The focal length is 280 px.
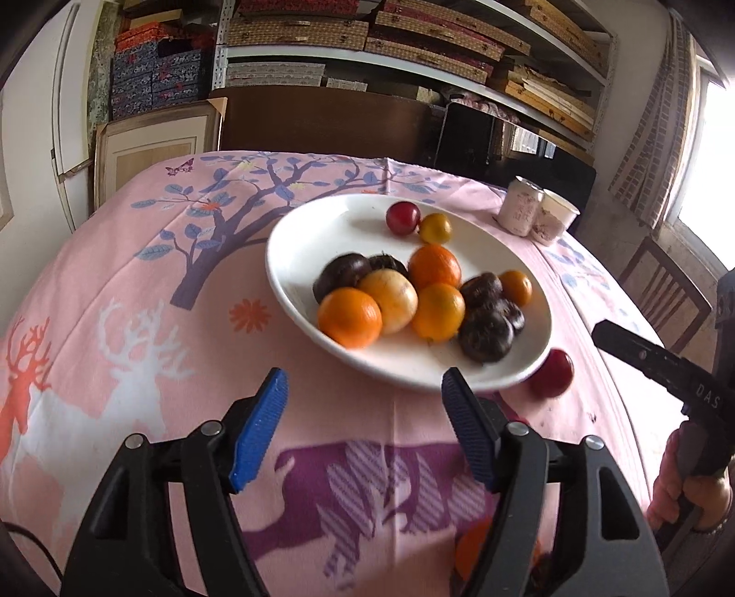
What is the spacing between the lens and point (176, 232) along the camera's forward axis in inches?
9.95

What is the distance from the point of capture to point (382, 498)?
12.3cm

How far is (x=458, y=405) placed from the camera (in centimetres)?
9.4

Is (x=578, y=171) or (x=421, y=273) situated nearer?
(x=421, y=273)

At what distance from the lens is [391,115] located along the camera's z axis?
3.044 ft

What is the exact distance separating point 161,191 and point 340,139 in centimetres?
82.7

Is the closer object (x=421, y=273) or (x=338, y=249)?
(x=421, y=273)

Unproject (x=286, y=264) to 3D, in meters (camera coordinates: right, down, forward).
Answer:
(-0.059, -0.029, 0.209)

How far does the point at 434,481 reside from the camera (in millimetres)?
133

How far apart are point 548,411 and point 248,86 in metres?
1.23

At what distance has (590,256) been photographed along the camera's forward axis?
0.42 meters

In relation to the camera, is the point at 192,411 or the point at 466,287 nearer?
the point at 192,411

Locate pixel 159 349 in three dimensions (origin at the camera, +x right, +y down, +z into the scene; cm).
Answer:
(-14.2, 3.3, 15.7)

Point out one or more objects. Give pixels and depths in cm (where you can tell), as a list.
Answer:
- red plum (551, 373): 17.3 cm
- wooden chair (666, 294)
- white plate (322, 229): 26.9 cm
- orange (473, 547)

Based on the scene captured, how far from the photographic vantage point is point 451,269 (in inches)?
8.15

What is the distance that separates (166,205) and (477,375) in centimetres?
39.8

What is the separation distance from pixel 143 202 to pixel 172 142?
81.0 centimetres

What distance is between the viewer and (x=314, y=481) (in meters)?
0.12
